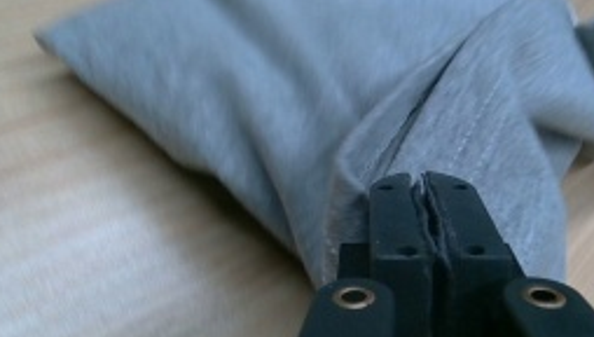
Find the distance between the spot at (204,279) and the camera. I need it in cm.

14.6

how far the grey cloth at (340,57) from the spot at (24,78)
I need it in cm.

10.0

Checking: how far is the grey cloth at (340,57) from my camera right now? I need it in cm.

18.3

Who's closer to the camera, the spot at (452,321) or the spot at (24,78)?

spot at (452,321)

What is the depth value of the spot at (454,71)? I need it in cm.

16.3

